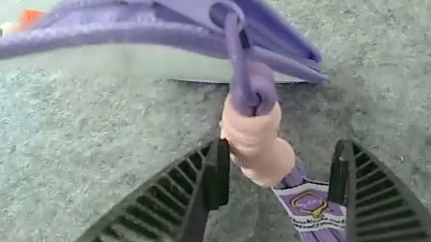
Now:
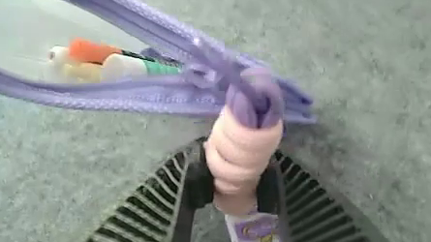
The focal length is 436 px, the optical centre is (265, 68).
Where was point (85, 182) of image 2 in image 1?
[82, 180]
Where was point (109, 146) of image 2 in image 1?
[106, 139]
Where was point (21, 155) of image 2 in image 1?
[15, 160]
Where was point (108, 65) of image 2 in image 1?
moved
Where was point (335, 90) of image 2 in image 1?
[348, 48]
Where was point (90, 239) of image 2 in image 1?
on the gripper
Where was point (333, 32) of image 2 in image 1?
out of view
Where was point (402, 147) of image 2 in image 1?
out of view
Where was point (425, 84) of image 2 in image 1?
out of view
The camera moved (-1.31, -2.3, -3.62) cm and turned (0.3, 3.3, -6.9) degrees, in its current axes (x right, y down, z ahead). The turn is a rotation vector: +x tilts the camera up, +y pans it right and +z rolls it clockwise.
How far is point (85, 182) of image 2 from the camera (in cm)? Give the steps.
Same point in image 1: (82, 180)
Lens distortion: small
Without the rotation = (82, 180) rotated by (-0.3, -3.3, 6.9) degrees = (39, 161)
Parallax in x = 39 - 85 = -46 px
Pixels from centre = 39 - 265 = -226 px
Depth = (focal length × move right - pixels from centre × move ahead) / parallax = (436 × (-1.31) - (-226) × (-3.62)) / (-46) = (-571.16 - 818.12) / (-46) = -1389.28 / (-46) = 30.2 cm
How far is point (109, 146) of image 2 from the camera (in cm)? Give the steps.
Same point in image 1: (106, 139)
Lens distortion: small
Without the rotation = (106, 139) rotated by (-0.3, -3.3, 6.9) degrees = (69, 121)
Parallax in x = 69 - 109 = -40 px
Pixels from centre = 69 - 265 = -196 px
Depth = (focal length × move right - pixels from centre × move ahead) / parallax = (436 × (-1.31) - (-196) × (-3.62)) / (-40) = (-571.16 - 709.52) / (-40) = -1280.68 / (-40) = 32.0 cm
